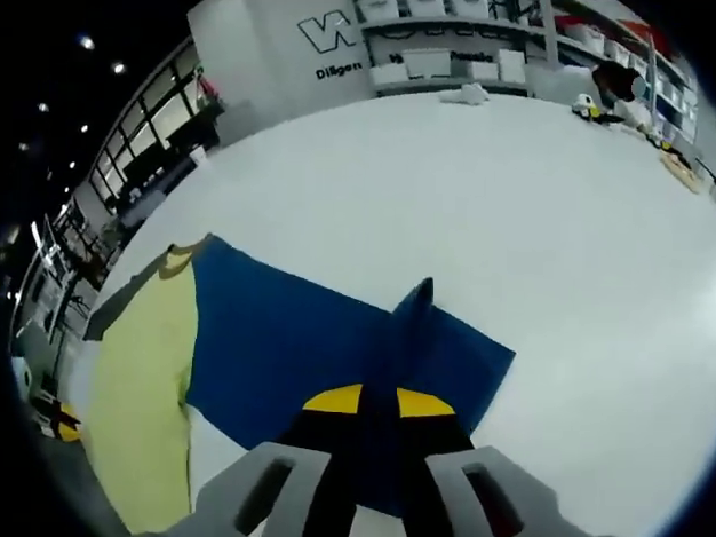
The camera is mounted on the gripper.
The blue sleeve at (280, 334) appears at a camera distance of 0.164 m.
The surface at (484, 247) appears at a camera distance of 0.175 m.
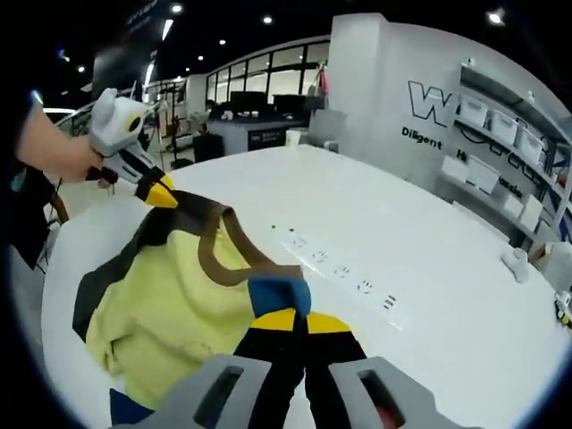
The surface at (386, 152) appears at a camera distance of 2.107 m.
The surface at (319, 324) appears at a camera distance of 0.088 m.
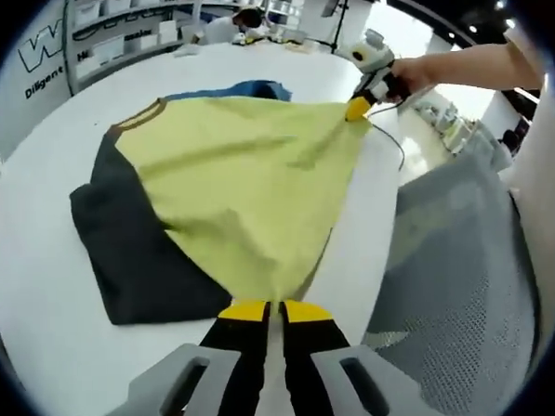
The brown collar at (140, 115) appears at a camera distance of 0.283 m.
The blue garment at (252, 88) appears at a camera distance of 0.354 m.
